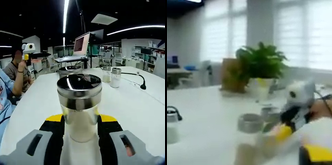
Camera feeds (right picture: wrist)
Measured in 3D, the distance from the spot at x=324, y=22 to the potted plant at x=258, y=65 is 1.85 meters.
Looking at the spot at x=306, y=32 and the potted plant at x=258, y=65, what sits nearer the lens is the potted plant at x=258, y=65.
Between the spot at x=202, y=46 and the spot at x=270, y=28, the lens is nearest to the spot at x=270, y=28.
